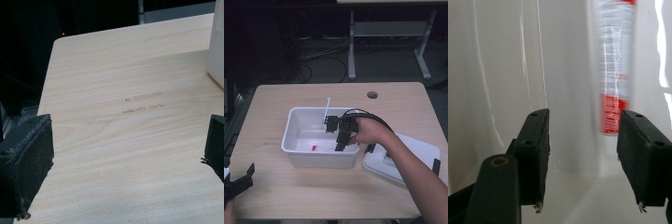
Prompt: Does the red-and-white tube near <613, 65> appear deeper in the image than point <523, 150>? Reply YES or NO.
Response: YES

Prompt: If I'm looking through this camera, how far away is point <508, 51>, in mm?
Response: 190 mm

Prompt: How far back from the lens is point <630, 174>, in mm?
Response: 88 mm

Prompt: Point <618, 79> — depth, in mm?
Response: 182 mm

Prompt: Find the distance between point <652, 98> and the camera. [mm]
Response: 181 mm

Prompt: Distance of point <613, 75> from the lens, in mm?
Response: 182 mm

Prompt: Tell me if point <580, 25> is beyond 130 mm from the camera. Reply YES or NO.
Response: YES

